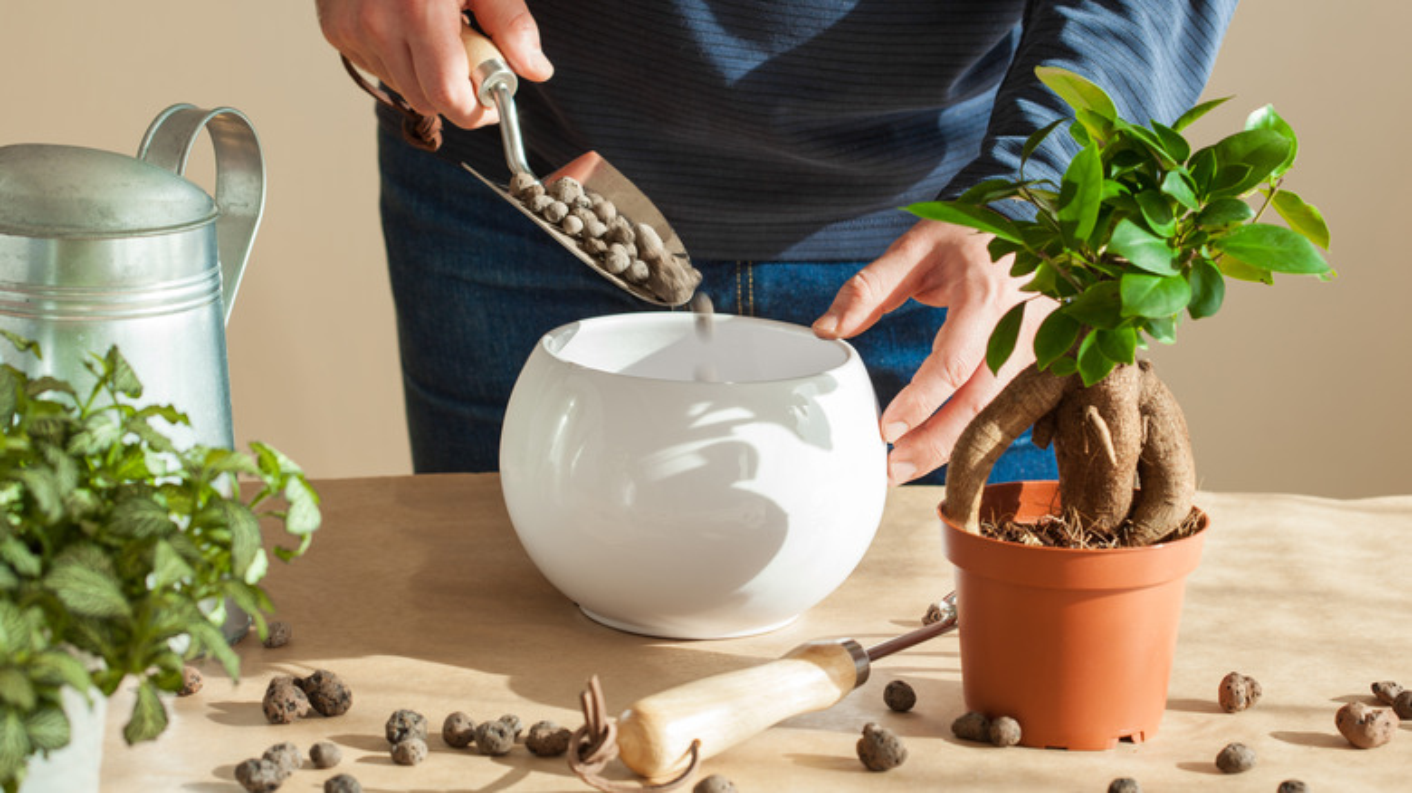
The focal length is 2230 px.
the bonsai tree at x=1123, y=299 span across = 22.2 centimetres
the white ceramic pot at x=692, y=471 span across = 19.7 centimetres
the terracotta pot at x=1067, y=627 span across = 14.0 centimetres
